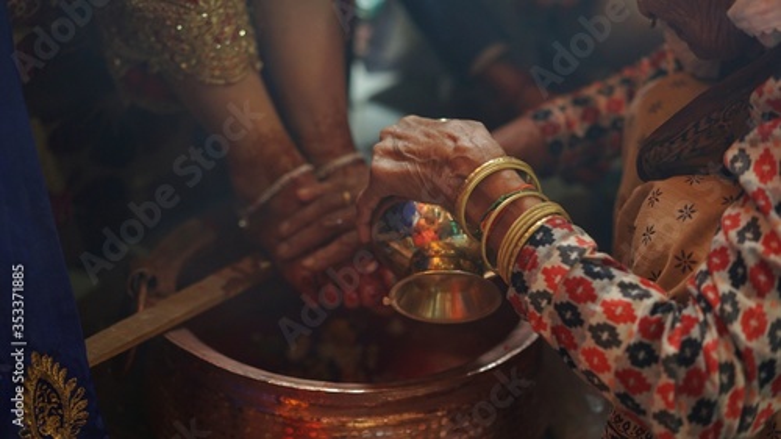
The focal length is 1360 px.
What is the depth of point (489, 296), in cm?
105.1
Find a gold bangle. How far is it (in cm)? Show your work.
Pixel: (481, 177)
Opposite edges: (456, 210), (519, 160)
Size in pixels = √((519 - 456)² + (210 - 160)²) = 80 px
True size ≈ 5.6 cm
Distance = focal length × true size / size in pixels = 1360 × 5.6 / 80 = 95.2 cm
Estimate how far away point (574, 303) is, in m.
0.889
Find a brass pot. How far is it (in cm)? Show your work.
Pixel: (325, 408)
Opposite edges: (160, 342), (544, 399)
Size in pixels = √((544 - 160)² + (399 - 342)²) = 388 px
True size ≈ 30.1 cm
Distance = focal length × true size / size in pixels = 1360 × 30.1 / 388 = 105.5 cm
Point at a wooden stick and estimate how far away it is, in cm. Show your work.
Pixel: (177, 308)
Opposite edges: (88, 355), (269, 263)
Size in pixels = √((269 - 88)² + (355 - 263)²) = 203 px
True size ≈ 16.5 cm
Distance = focal length × true size / size in pixels = 1360 × 16.5 / 203 = 110.5 cm
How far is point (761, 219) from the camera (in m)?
0.847
